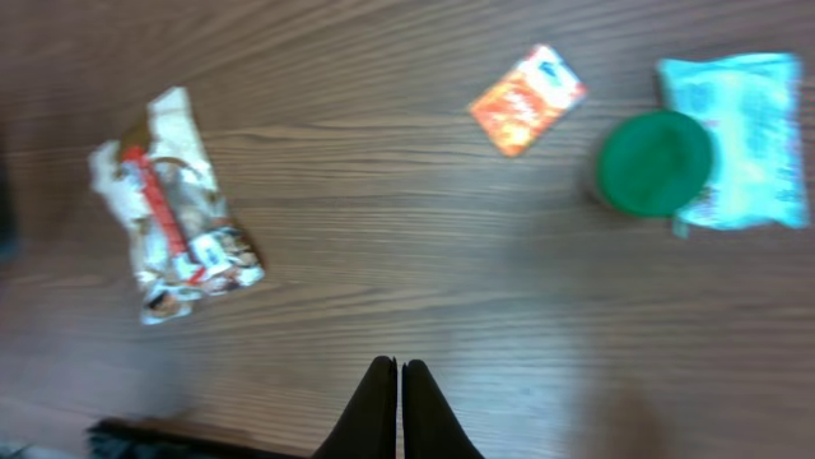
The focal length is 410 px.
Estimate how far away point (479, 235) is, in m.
0.37
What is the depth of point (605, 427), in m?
0.36
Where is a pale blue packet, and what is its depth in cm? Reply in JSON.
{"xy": [741, 134], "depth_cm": 28.0}
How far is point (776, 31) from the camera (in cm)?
29.0
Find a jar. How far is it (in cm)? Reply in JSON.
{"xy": [655, 161], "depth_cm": 24.8}
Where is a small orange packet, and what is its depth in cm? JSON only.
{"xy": [529, 98], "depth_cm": 31.8}
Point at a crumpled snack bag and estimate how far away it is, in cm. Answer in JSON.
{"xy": [172, 203], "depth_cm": 43.0}
